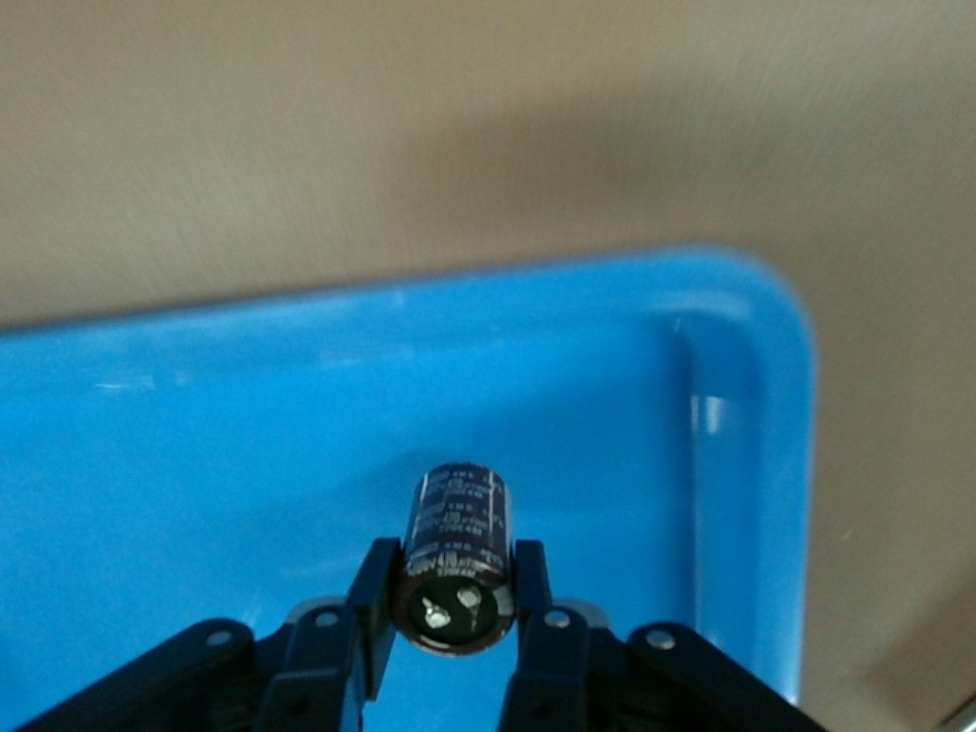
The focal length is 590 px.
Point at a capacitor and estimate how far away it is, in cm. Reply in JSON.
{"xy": [452, 595], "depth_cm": 13.9}
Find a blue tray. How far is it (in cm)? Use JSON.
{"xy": [208, 464], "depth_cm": 19.5}
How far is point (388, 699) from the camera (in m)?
0.227
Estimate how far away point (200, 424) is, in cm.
19.1
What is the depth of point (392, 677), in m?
0.225
